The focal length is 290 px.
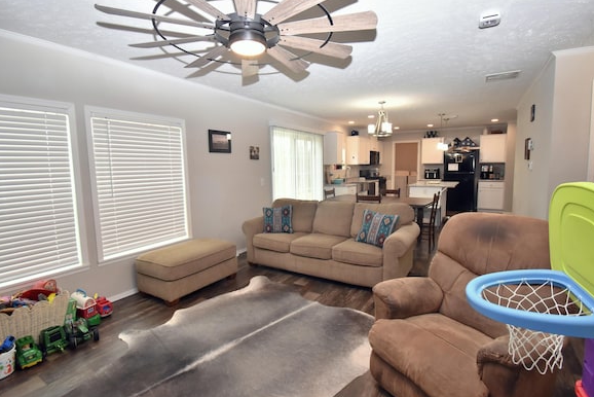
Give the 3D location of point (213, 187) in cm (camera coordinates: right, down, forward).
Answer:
(-124, -16, 437)

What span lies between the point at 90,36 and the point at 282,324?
2991 millimetres

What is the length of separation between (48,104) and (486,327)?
3854 mm

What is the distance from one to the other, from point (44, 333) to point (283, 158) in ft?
14.2

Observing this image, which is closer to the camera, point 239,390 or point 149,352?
point 239,390

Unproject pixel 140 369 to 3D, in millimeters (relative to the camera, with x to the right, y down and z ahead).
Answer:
(-1100, 1203, 2083)

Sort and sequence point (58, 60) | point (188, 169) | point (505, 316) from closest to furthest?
point (505, 316) < point (58, 60) < point (188, 169)

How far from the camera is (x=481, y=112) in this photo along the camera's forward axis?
247 inches

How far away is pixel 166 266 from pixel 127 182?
110 centimetres

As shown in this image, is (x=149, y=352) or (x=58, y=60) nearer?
(x=149, y=352)

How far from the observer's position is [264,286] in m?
3.48

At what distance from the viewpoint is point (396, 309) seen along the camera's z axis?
180 centimetres

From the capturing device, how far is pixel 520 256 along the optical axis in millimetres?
1713

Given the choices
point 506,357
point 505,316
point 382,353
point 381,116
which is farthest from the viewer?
point 381,116

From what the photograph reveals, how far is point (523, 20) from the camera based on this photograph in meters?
2.21

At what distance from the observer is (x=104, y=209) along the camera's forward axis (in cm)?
314

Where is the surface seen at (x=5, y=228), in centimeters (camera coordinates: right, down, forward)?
(-244, 25, 250)

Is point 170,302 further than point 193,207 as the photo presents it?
No

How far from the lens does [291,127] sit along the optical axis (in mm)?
5899

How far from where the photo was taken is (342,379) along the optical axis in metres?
1.95

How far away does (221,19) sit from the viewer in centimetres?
167

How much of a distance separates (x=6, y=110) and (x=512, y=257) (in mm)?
3944

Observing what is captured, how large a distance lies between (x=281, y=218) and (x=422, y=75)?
8.61 ft
